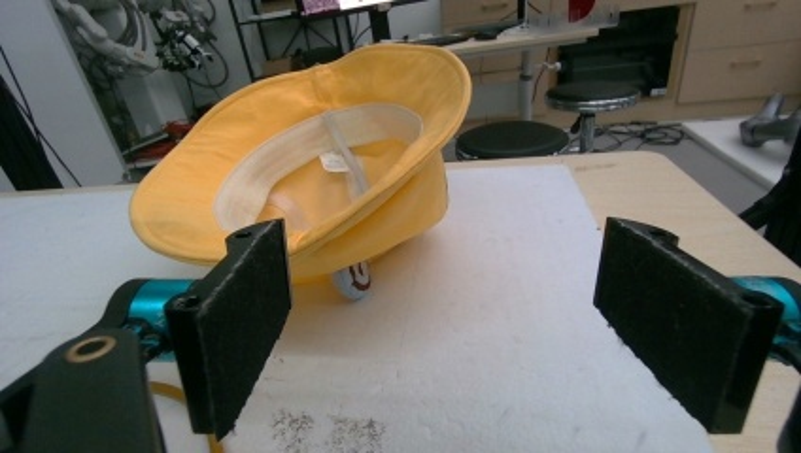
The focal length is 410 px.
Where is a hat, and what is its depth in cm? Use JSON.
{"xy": [312, 153], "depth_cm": 33.2}
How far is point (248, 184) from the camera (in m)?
0.29
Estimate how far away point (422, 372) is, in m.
0.20
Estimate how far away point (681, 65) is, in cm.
230.2
